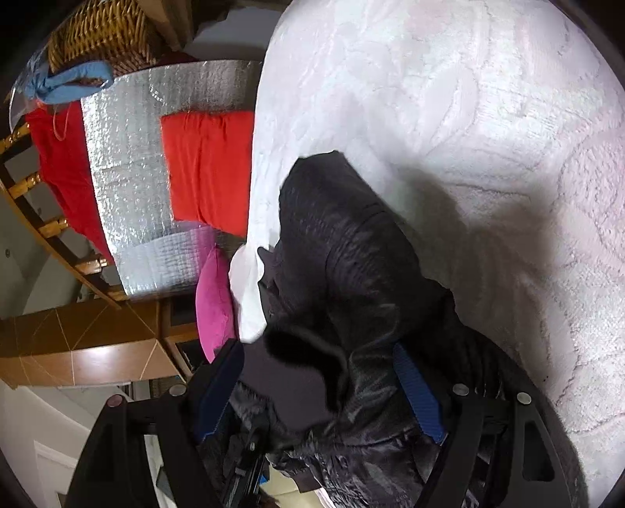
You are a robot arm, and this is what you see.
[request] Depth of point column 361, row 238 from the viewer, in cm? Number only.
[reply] 12.4
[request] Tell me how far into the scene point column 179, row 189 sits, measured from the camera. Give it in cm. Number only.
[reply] 68.1
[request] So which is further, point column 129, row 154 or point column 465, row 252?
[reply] point column 129, row 154
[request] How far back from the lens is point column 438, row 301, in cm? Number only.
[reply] 10.7
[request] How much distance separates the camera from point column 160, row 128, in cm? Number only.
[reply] 55.2
